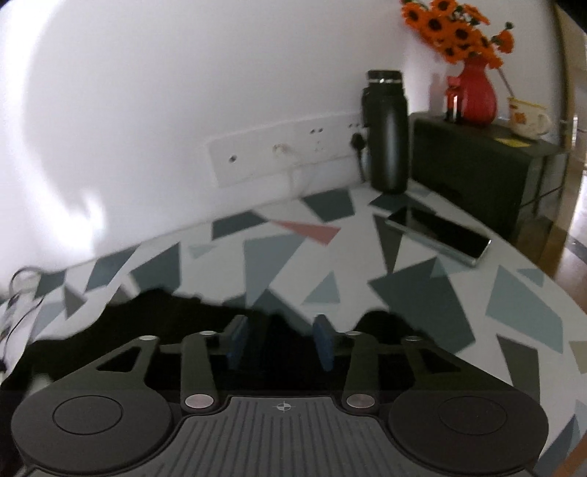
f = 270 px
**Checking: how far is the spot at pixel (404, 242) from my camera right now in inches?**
about 15.0 in

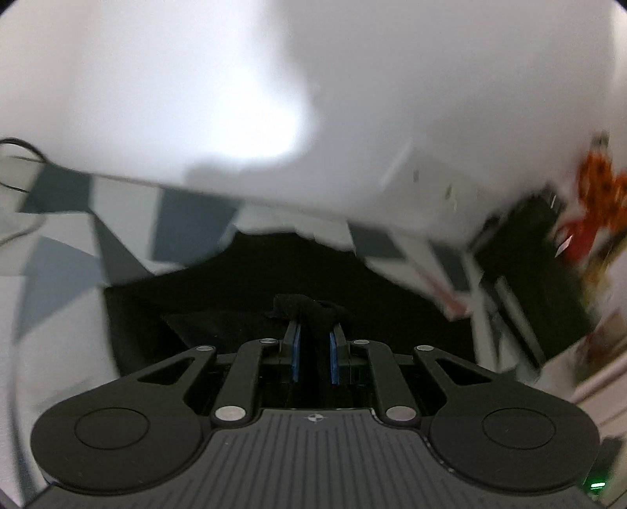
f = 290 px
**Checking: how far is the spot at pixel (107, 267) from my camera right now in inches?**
about 9.1 in

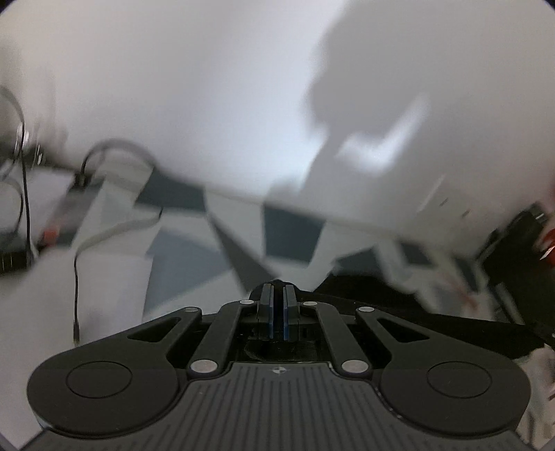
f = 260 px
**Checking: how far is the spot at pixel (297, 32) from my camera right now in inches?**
about 10.1 in

